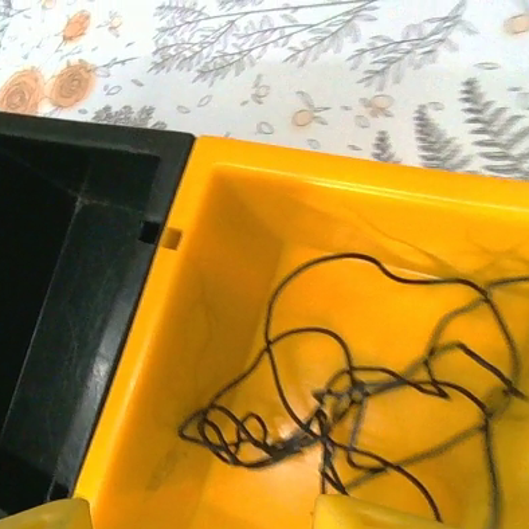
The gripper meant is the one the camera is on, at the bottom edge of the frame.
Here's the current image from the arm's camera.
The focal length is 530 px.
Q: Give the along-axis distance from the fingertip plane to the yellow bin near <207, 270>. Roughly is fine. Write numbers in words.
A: Four inches.
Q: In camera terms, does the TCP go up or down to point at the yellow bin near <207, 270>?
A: Up.
